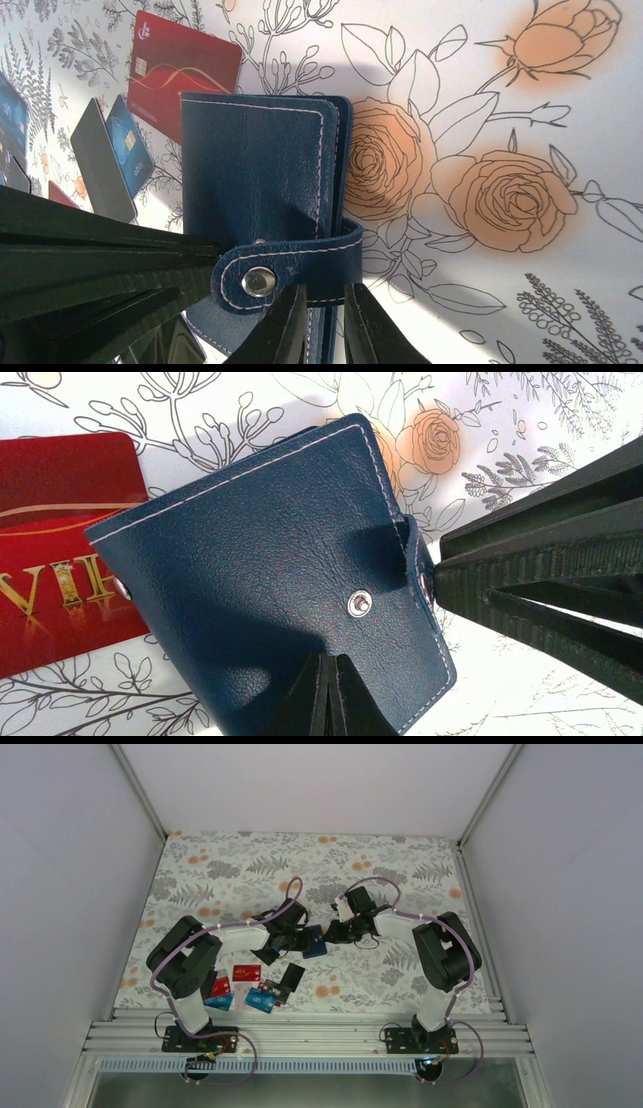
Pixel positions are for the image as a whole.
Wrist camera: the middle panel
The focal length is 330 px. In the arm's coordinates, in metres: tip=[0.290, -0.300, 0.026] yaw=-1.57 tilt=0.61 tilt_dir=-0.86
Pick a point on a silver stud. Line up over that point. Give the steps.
Silver stud: at (359, 602)
Where the gripper would land: (303, 652)
Gap right in the picture ≈ 0.011 m
Gap up in the picture ≈ 0.019 m
Picture right, in the arm's axes = (cos(yaw), sin(yaw)) = (cos(-1.57), sin(-1.57)) = (0.001, -1.000)
Picture up, in the arm's axes = (-sin(yaw), cos(yaw)) = (1.000, 0.001)
Move = gap right * picture right + gap up * picture up = 0.011 * (0.001, -1.000) + 0.019 * (1.000, 0.001) = (0.019, -0.011) m
Goal = tip + move = (0.290, -0.300) + (0.019, -0.011) = (0.309, -0.311) m
Length of the move = sqrt(0.019^2 + (-0.011)^2) = 0.022 m
Lined up already (within 0.02 m)? 0.022 >= 0.02, so no
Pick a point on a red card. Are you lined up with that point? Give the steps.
Red card: at (53, 561)
Where the gripper would land: (303, 652)
Gap right in the picture ≈ -0.067 m
Gap up in the picture ≈ 0.035 m
Picture right, in the arm's axes = (cos(yaw), sin(yaw)) = (cos(-1.57), sin(-1.57)) = (0.001, -1.000)
Picture up, in the arm's axes = (-sin(yaw), cos(yaw)) = (1.000, 0.001)
Move = gap right * picture right + gap up * picture up = -0.067 * (0.001, -1.000) + 0.035 * (1.000, 0.001) = (0.035, 0.067) m
Goal = tip + move = (0.290, -0.300) + (0.035, 0.067) = (0.325, -0.233) m
Length of the move = sqrt(0.035^2 + 0.067^2) = 0.076 m
Lined up (within 0.02 m)? 0.076 >= 0.02, so no
